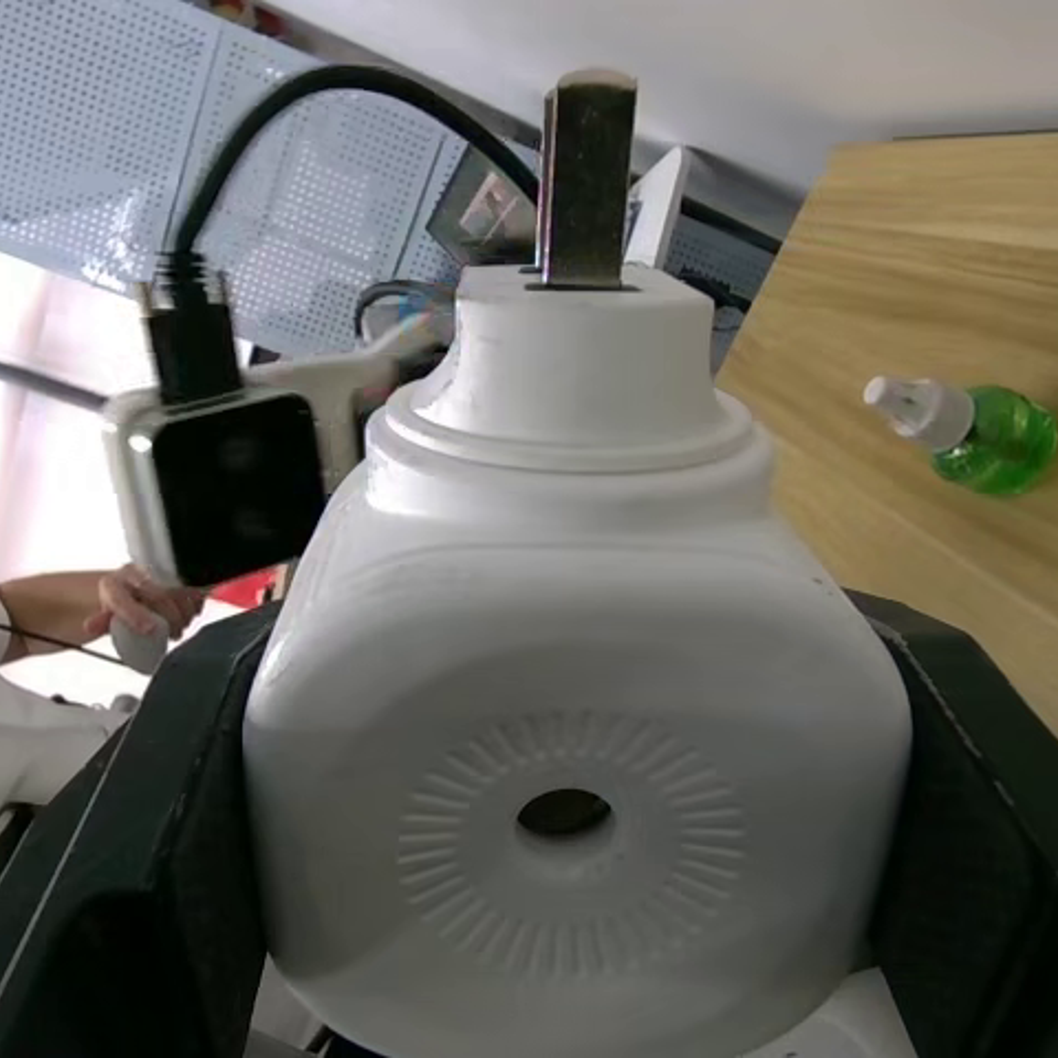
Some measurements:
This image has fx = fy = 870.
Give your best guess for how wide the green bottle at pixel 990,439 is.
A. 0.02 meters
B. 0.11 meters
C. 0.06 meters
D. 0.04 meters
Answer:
D
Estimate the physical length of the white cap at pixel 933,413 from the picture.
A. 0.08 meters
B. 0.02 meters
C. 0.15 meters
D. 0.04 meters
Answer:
D
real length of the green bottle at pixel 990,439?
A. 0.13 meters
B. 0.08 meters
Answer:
B
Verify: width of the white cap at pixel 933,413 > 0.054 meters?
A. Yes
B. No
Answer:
B
